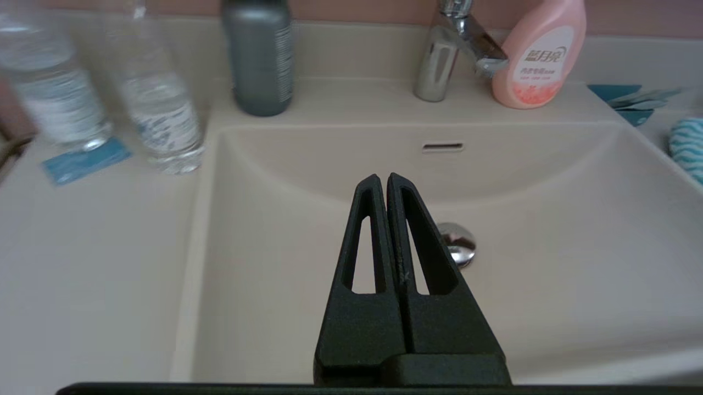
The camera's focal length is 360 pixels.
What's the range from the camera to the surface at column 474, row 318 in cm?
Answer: Its depth is about 7.8 cm.
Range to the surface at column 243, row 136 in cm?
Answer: I'd say 41.7 cm.
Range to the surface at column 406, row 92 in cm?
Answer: Maybe 50.1 cm.
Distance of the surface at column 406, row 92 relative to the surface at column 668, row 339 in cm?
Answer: Roughly 41.4 cm.
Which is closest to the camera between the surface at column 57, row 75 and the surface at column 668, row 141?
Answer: The surface at column 57, row 75 is nearer the lens.
